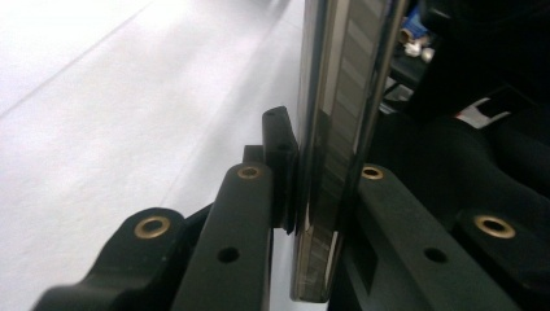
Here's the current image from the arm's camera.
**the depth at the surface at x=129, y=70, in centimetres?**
About 18.8 cm

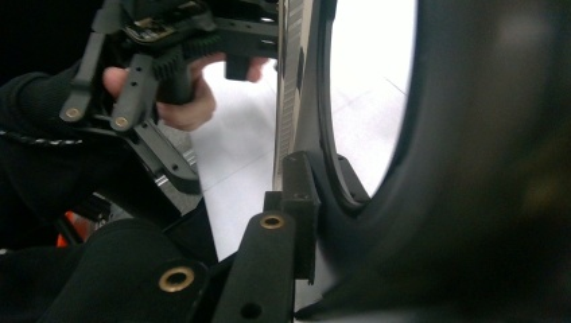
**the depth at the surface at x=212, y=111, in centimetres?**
About 24.8 cm

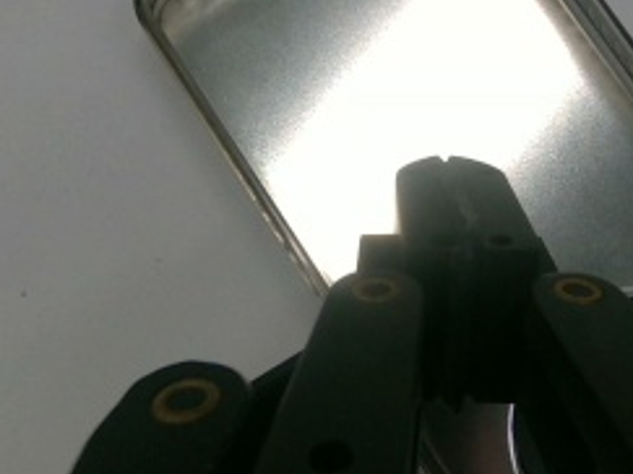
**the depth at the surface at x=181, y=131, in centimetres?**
About 12.1 cm

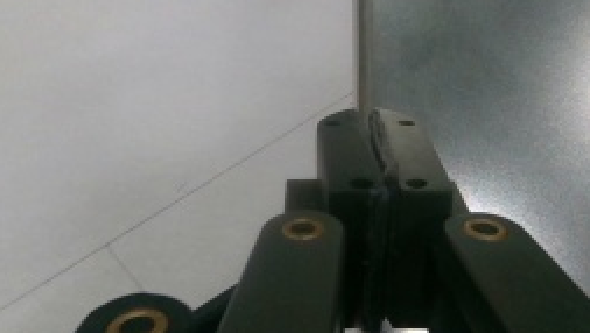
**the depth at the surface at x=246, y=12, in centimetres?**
About 28.1 cm

